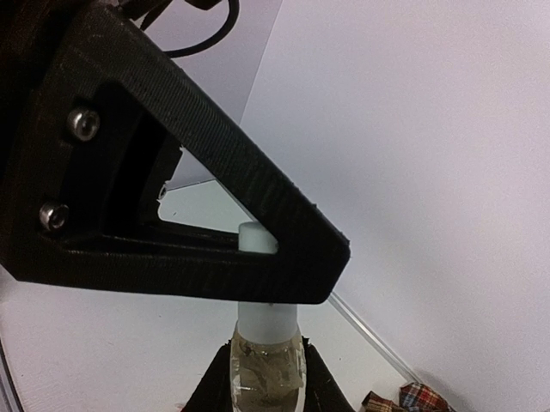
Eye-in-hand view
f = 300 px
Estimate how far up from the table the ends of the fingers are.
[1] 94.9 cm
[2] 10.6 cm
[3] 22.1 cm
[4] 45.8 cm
[4] 45.8 cm
